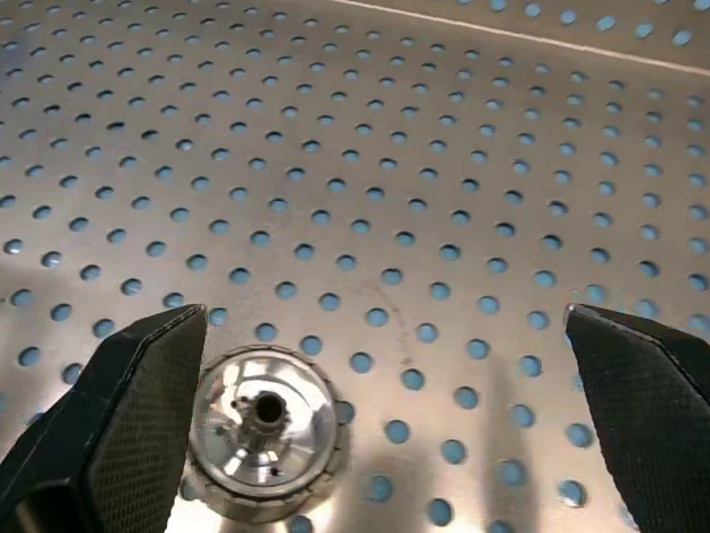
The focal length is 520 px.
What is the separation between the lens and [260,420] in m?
0.118

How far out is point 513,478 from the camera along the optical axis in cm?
13.8

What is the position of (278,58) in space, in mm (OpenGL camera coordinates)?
(-34, 92, -226)

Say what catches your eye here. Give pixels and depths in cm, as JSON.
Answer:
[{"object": "roller", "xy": [263, 425], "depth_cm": 11.7}]

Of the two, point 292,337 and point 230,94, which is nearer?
point 292,337

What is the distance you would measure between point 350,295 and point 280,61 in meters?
0.123

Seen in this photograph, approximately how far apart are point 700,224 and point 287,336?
0.148 meters

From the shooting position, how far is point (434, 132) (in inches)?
8.07

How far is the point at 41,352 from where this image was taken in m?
0.149

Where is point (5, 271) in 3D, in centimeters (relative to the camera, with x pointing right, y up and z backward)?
(-11.5, -0.2, -16.3)

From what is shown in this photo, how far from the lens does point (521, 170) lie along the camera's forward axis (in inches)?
7.85

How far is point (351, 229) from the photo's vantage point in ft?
0.587

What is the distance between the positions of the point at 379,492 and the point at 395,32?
19.6 centimetres

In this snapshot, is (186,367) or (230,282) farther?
(230,282)

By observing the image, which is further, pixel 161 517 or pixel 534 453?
pixel 534 453

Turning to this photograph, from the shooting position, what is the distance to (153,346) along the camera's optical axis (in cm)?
7.6

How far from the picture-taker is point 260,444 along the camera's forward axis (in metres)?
0.119
